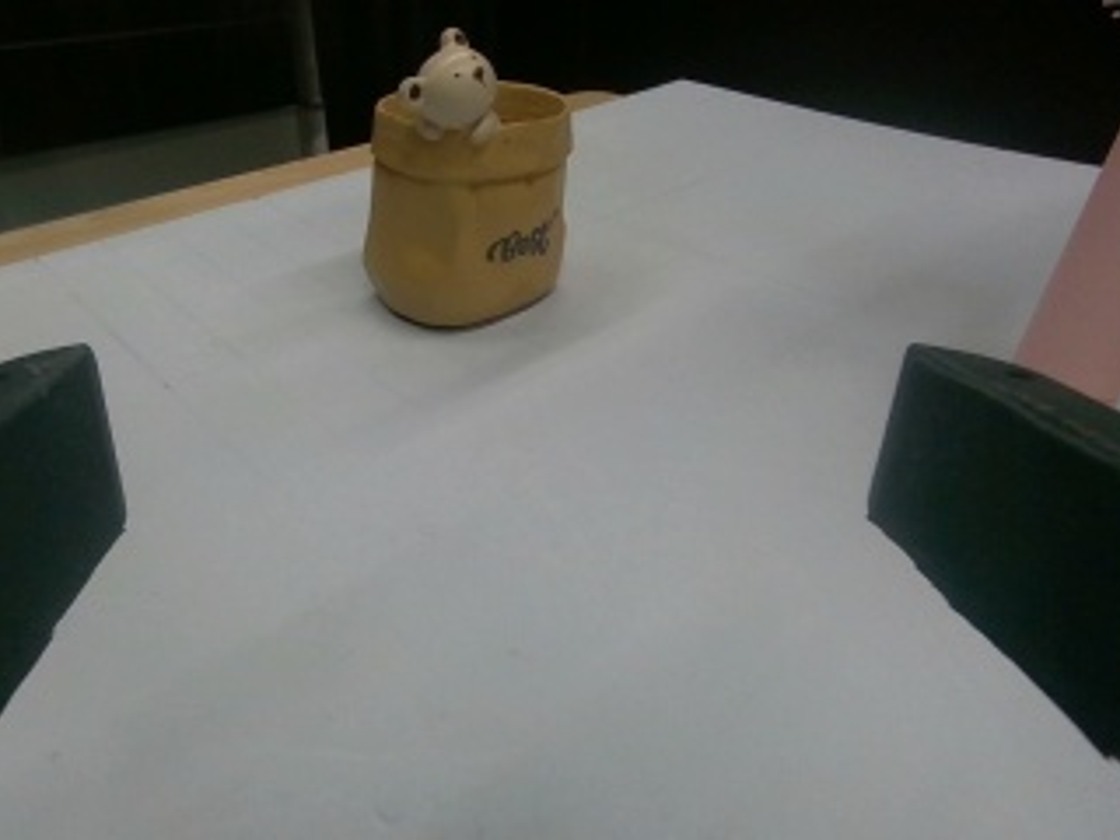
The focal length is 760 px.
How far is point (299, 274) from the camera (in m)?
0.351
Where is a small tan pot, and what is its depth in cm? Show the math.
Location: (467, 232)
Edge pixels: (371, 200), (563, 208)
Size in the image = √((563 − 371)² + (208 − 200)²) = 192 px
Real size ≈ 7.5 cm
Depth = focal length × real size ÷ size in the image = 760 × 7.5 ÷ 192 = 29.7 cm
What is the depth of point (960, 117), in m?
0.663
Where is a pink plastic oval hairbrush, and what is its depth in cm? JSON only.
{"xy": [1083, 327], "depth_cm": 21.8}
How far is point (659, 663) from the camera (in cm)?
17.8
